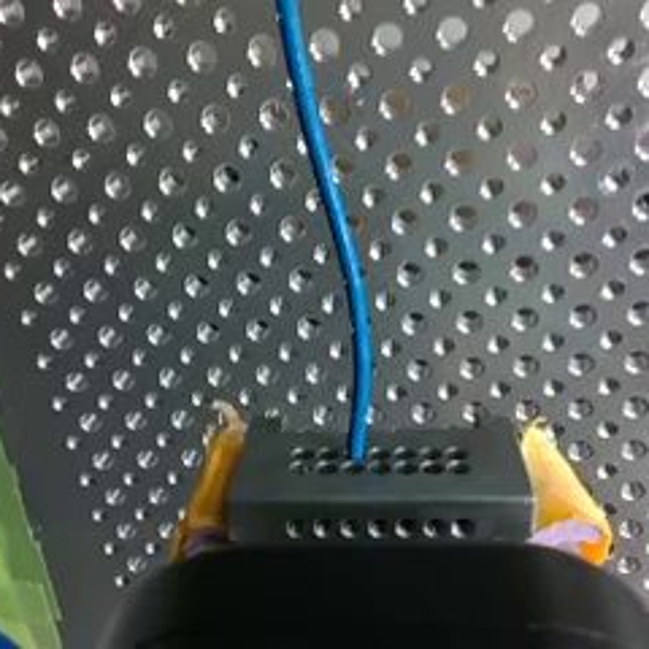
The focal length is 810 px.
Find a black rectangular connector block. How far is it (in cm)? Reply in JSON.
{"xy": [436, 488], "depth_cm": 10.9}
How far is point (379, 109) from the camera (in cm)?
26.4
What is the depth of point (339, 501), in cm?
10.7
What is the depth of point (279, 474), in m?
0.113
